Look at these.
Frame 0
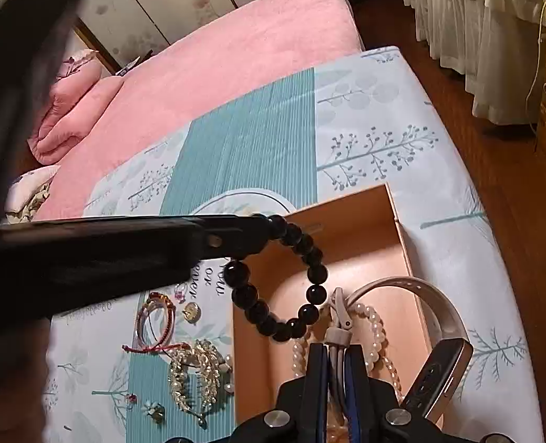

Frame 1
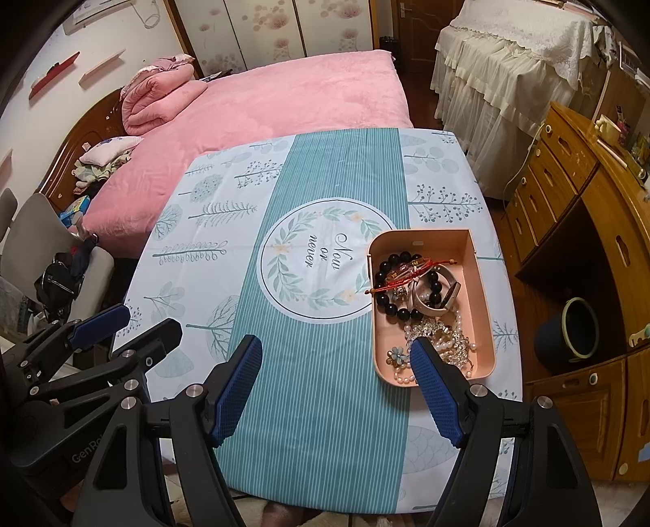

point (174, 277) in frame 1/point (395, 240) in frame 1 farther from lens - point (174, 277) in frame 1
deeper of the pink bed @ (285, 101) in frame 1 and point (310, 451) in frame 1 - the pink bed @ (285, 101) in frame 1
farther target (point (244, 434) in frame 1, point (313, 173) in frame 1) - point (313, 173) in frame 1
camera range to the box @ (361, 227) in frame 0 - 249 mm
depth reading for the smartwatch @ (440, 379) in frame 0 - 101 mm
